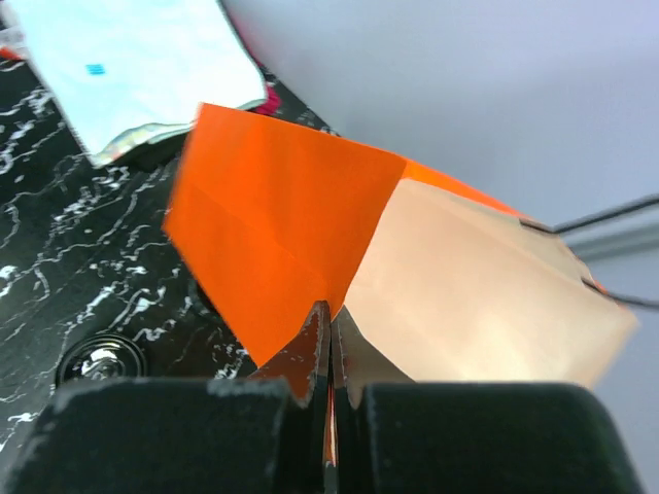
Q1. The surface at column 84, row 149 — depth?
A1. roughly 21.9 inches

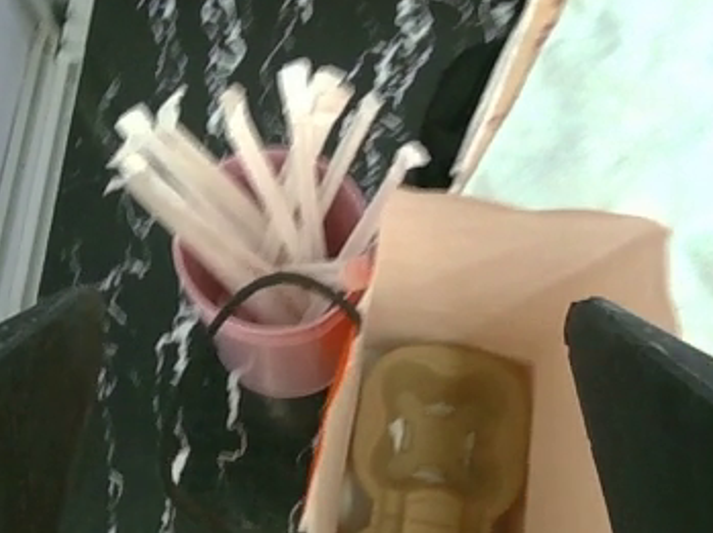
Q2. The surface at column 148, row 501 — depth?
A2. roughly 20.6 inches

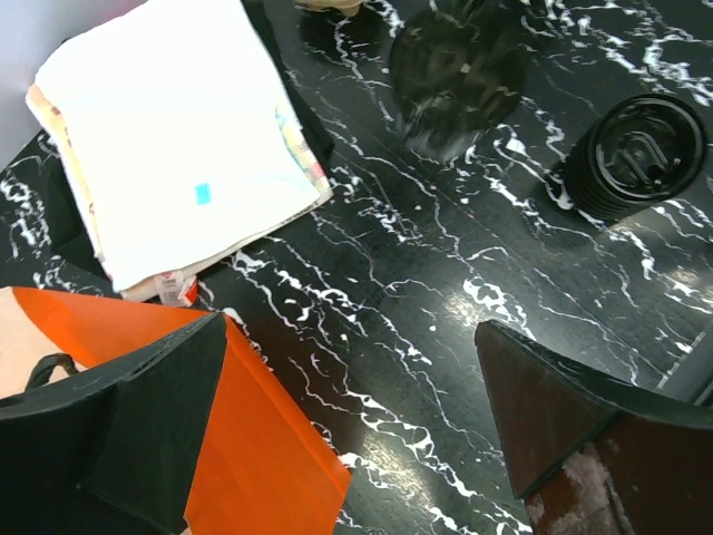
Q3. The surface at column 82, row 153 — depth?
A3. roughly 18.4 inches

